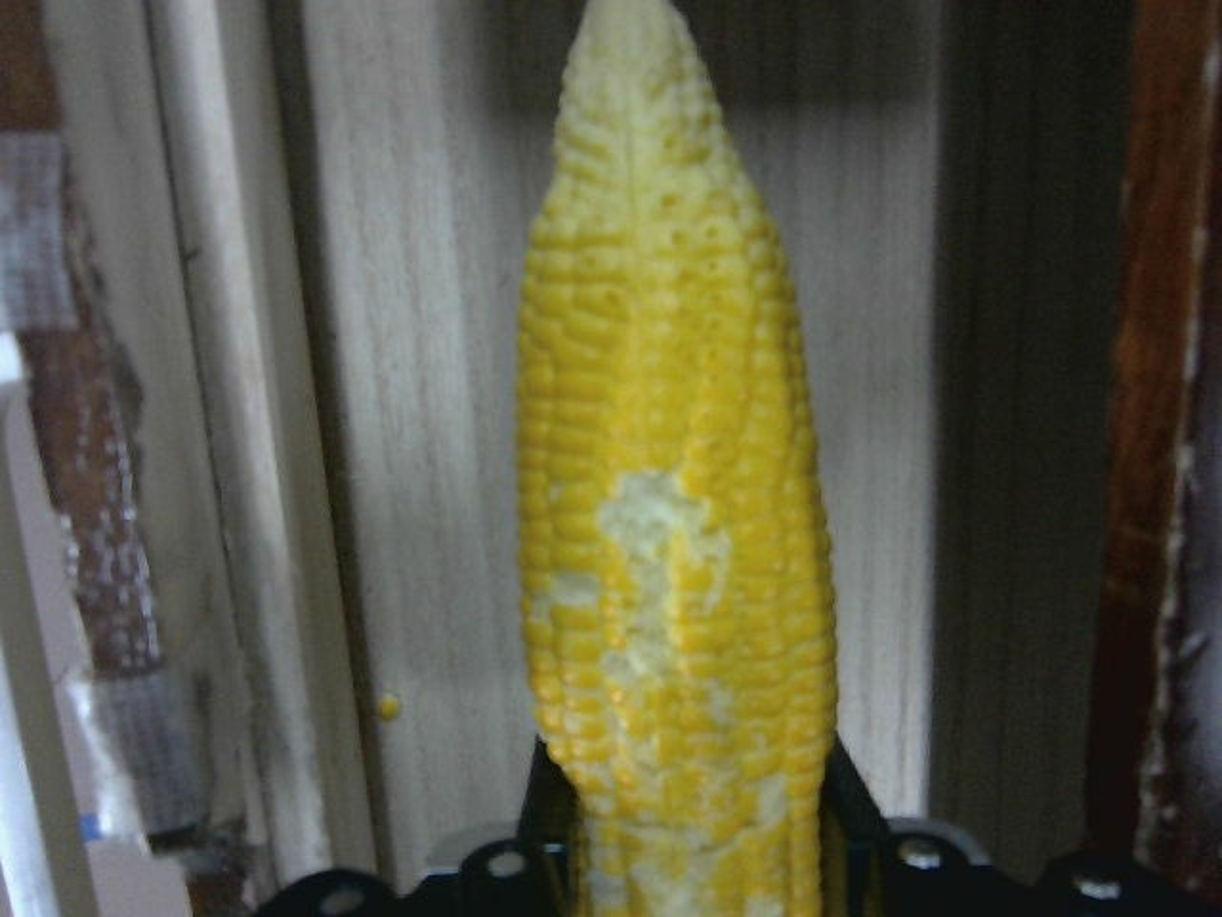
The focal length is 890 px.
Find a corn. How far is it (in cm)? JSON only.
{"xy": [676, 581], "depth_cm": 11.7}
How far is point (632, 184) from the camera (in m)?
0.113
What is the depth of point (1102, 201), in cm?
19.0
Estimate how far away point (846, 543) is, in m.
0.204
